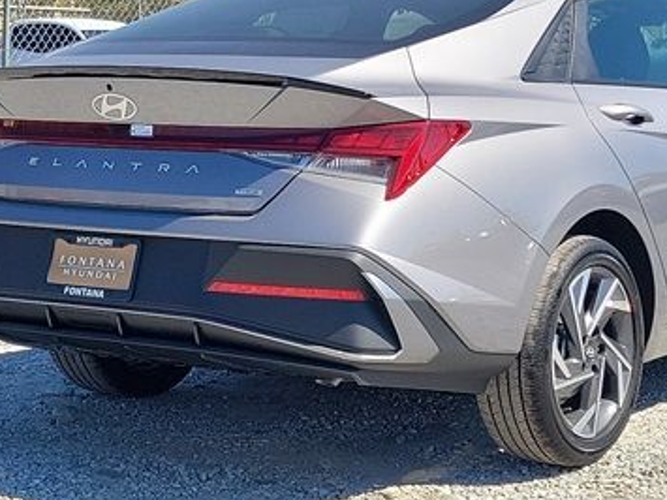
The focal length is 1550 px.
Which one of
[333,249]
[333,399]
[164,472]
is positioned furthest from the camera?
[333,399]

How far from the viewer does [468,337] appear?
4.32 meters

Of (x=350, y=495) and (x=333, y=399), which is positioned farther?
(x=333, y=399)

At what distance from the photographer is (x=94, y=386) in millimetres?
5737

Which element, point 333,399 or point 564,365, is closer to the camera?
point 564,365

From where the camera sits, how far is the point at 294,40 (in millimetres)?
4722

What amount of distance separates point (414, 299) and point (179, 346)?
68cm

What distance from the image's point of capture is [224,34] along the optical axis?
4905 millimetres

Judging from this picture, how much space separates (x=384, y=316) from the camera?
4.17m

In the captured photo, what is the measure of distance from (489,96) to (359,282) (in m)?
0.77

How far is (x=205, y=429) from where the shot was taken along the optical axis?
5.38 metres

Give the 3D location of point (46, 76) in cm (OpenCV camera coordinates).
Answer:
(-85, -52, 466)

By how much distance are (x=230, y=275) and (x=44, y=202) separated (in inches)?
27.4

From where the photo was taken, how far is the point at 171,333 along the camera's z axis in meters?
4.38

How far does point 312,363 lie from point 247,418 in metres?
1.34

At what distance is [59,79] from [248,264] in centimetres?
89

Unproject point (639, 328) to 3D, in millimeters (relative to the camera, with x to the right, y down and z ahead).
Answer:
(989, 253, 4983)

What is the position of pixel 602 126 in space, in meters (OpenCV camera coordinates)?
(0.85, -0.39, 4.85)

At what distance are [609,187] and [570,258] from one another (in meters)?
0.31

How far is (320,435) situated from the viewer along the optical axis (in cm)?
529

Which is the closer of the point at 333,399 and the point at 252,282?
the point at 252,282

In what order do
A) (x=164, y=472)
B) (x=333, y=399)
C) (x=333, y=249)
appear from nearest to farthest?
(x=333, y=249) < (x=164, y=472) < (x=333, y=399)

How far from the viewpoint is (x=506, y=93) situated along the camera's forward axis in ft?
15.1
